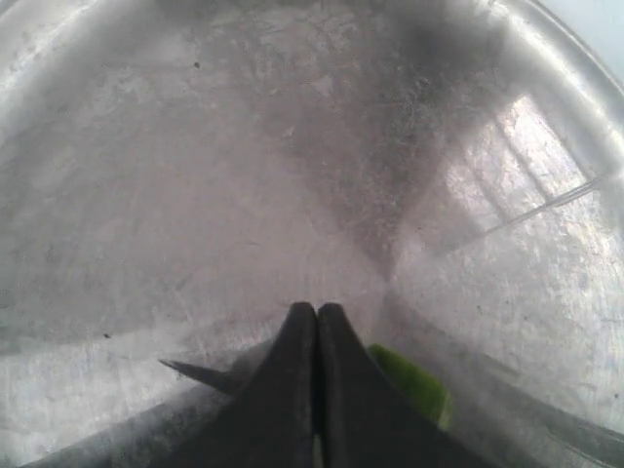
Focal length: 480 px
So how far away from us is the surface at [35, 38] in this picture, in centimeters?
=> 13.1 cm.
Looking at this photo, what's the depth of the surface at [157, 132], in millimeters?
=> 136 mm.
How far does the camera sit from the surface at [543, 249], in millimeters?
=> 163 mm.
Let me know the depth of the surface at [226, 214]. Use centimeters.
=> 13.4 cm.
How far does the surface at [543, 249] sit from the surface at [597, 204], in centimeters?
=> 3.3 cm.
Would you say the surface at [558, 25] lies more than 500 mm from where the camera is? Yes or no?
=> No.
